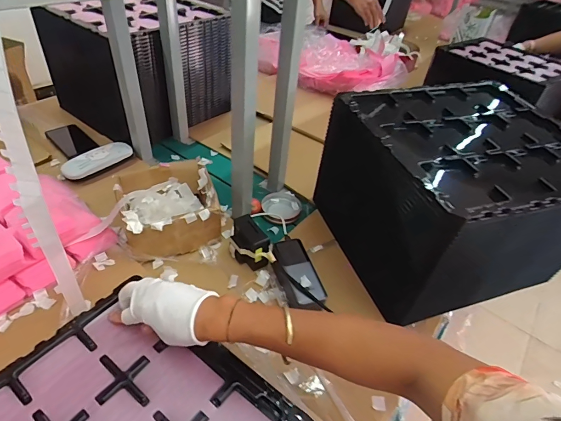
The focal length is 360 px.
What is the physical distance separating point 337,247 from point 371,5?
1.288m

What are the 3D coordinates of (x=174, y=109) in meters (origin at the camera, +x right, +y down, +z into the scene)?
(-0.274, -0.262, 0.926)

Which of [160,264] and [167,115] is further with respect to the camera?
[167,115]

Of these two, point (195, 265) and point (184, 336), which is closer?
point (184, 336)

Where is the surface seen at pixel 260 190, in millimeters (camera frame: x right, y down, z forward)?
(-47, -49, 855)

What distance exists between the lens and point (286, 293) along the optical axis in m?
0.599

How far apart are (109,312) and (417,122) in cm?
55.1

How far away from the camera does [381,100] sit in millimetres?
667

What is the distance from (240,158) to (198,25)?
1.604ft

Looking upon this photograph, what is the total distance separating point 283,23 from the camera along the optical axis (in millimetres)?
618

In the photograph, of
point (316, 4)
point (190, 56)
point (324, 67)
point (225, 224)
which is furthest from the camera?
point (316, 4)

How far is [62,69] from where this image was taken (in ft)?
3.275

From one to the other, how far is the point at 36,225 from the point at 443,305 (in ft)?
3.366

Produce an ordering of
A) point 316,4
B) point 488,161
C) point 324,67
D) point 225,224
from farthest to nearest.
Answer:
point 316,4, point 324,67, point 225,224, point 488,161

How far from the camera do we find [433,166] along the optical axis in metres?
0.519

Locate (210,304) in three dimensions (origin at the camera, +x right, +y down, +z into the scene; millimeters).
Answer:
(-84, 113, 429)

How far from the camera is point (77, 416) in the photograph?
1.323 ft

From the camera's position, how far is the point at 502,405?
0.274 metres

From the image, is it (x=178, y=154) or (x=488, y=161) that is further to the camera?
(x=178, y=154)

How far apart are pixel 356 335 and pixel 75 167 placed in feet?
2.362

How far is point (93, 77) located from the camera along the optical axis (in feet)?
3.361

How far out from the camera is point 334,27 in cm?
215.8

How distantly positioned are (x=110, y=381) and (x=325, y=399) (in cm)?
28.3
